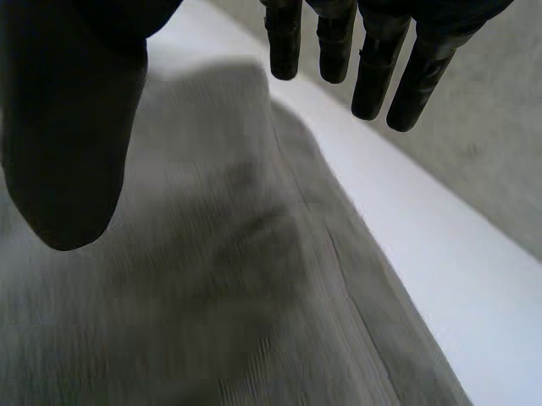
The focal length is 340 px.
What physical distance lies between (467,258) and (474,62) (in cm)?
31.5

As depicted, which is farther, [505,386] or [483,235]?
[483,235]

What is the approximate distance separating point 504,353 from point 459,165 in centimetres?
33.7

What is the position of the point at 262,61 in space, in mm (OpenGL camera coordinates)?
(-12, 279, -668)

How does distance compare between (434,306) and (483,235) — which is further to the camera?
(483,235)

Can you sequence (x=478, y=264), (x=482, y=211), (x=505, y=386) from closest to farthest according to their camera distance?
(x=505, y=386) → (x=478, y=264) → (x=482, y=211)

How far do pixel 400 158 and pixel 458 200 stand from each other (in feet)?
0.398

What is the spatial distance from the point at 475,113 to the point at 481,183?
0.389 ft

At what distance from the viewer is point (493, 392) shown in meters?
0.292

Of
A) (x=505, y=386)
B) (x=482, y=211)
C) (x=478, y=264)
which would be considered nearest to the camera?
(x=505, y=386)

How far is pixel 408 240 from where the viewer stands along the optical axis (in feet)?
1.345

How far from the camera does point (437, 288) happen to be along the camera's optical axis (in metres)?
0.369

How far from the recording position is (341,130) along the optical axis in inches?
22.39

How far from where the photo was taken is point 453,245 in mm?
451

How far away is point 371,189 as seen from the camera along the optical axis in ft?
1.520

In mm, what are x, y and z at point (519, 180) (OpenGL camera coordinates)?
(404, 32, -530)

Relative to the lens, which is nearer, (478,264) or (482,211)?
(478,264)

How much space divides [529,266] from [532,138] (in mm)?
197

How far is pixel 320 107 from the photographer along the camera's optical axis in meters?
0.605

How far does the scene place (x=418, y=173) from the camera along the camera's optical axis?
583mm

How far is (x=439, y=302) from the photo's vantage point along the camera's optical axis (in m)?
0.353

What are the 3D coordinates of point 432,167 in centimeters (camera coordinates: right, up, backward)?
(29.8, 5.9, -60.3)

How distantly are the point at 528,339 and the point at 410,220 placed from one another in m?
0.181
